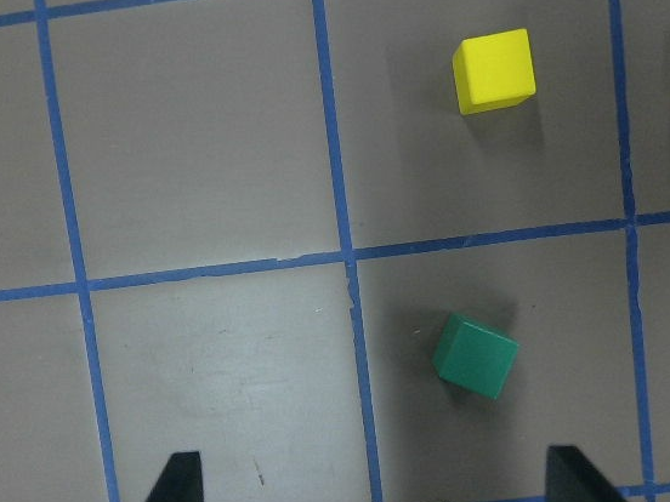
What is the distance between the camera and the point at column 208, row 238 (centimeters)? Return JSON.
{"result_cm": 49.5}

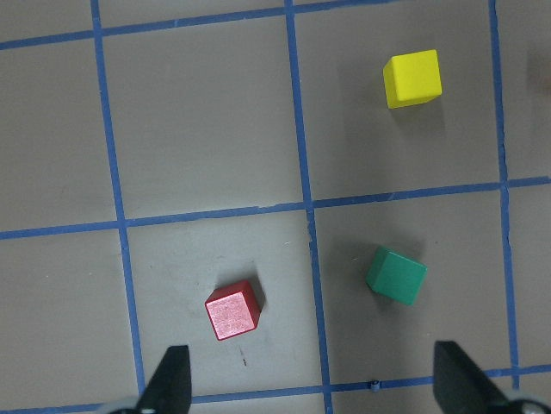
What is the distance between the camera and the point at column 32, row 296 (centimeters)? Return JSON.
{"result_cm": 52.3}

